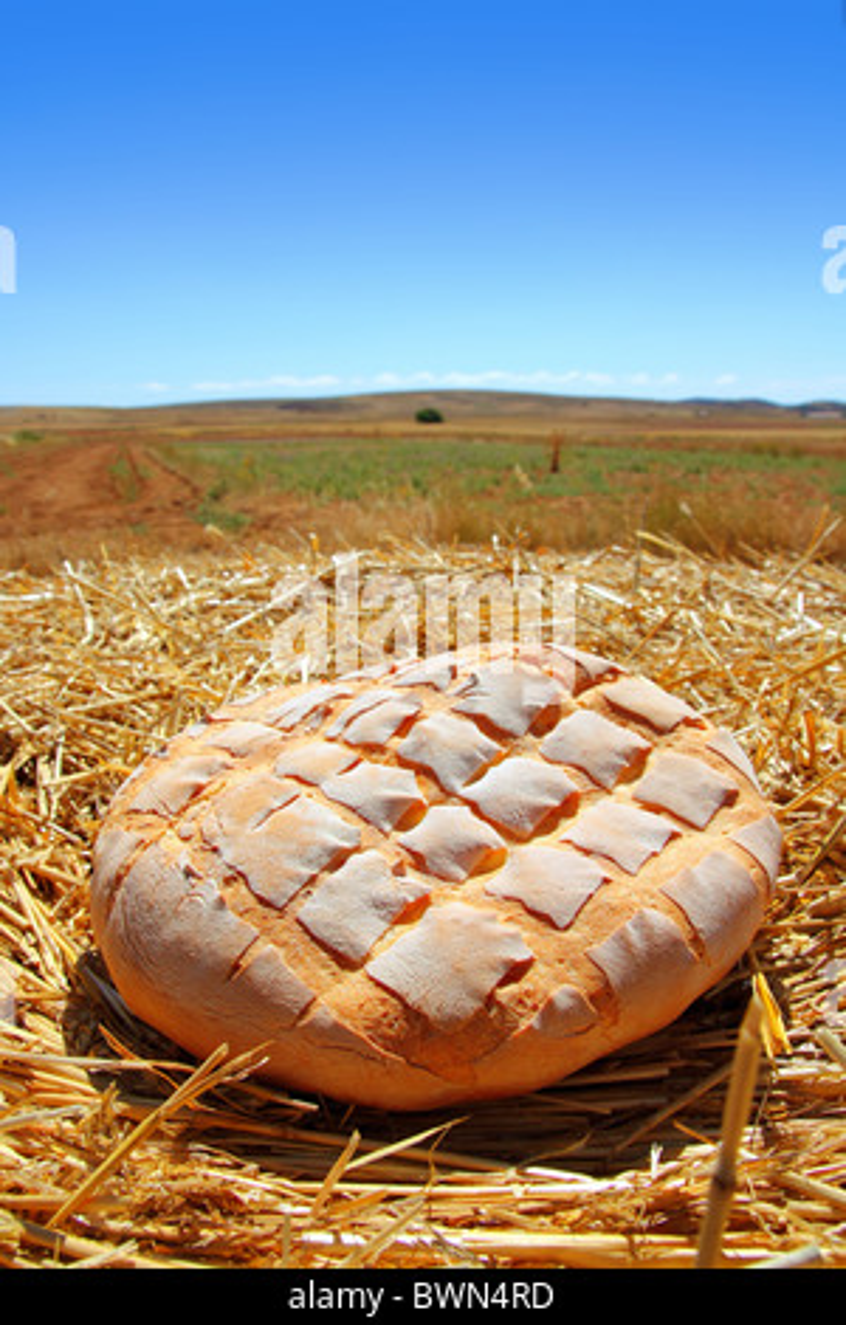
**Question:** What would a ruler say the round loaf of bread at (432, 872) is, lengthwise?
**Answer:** 26.0 centimetres

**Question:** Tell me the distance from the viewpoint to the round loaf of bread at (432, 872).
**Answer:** 46.1 centimetres

